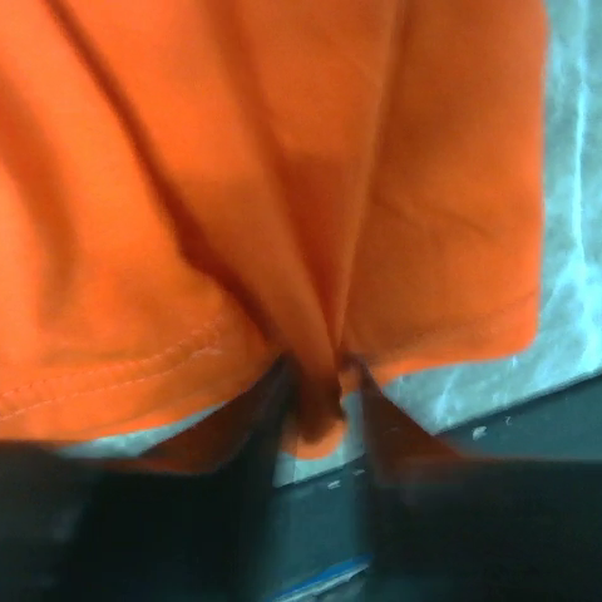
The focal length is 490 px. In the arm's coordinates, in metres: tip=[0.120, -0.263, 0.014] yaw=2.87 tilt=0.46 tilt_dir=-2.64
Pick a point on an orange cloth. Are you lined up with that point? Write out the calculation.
Orange cloth: pixel (193, 188)
Spot straight below the gripper: (321, 362)
Gap right in the picture ≈ -0.028 m
Gap up in the picture ≈ 0.057 m
Picture right, in the arm's axes = (cos(yaw), sin(yaw)) = (cos(2.87), sin(2.87)) = (-0.963, 0.268)
Picture up, in the arm's axes = (-sin(yaw), cos(yaw)) = (-0.268, -0.963)
Move = gap right × picture right + gap up × picture up = -0.028 × (-0.963, 0.268) + 0.057 × (-0.268, -0.963) = (0.012, -0.062) m
Goal = tip + move = (0.120, -0.263) + (0.012, -0.062) = (0.132, -0.325) m
Length of the move = √(0.012² + (-0.062)²) = 0.063 m
Lined up (within 0.02 m)? 0.063 ≥ 0.02, so no
